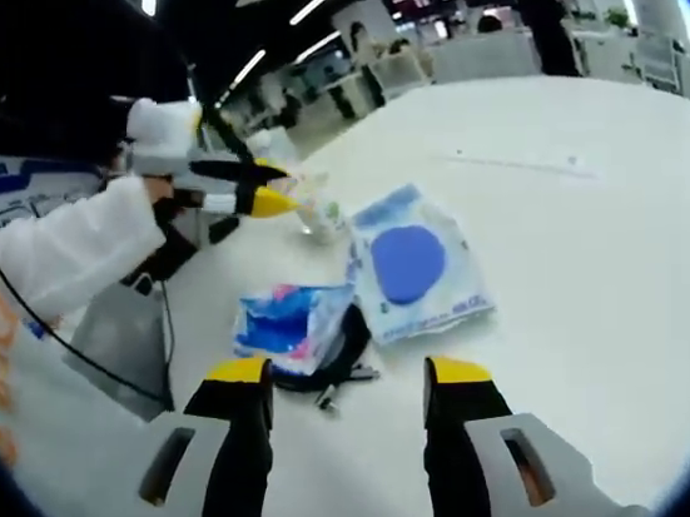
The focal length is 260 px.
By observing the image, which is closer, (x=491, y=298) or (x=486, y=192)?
(x=491, y=298)

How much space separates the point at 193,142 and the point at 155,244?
0.121 metres

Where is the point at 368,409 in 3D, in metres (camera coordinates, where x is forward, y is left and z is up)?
(0.189, -0.019, -0.123)

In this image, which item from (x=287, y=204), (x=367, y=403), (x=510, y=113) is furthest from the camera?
(x=510, y=113)

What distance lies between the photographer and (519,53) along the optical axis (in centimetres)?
57.4

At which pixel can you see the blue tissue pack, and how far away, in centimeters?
[287,321], 24.5 centimeters

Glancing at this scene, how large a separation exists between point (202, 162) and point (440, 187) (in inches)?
12.40

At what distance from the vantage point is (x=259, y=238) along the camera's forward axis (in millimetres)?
509

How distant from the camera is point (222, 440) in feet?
0.170

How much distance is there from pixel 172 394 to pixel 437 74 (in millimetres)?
1296

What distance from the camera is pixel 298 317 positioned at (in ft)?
0.773

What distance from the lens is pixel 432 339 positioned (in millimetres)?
209

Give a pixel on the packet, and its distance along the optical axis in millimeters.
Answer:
(415, 268), 259 millimeters

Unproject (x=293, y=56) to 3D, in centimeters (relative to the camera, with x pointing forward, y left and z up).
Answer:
(339.4, 84.3, 331.7)

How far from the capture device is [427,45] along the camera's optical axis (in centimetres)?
260.5

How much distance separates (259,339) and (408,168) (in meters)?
0.362

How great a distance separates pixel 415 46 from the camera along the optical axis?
1.936 meters

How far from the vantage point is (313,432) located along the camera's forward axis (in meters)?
0.190

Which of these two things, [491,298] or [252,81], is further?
[252,81]
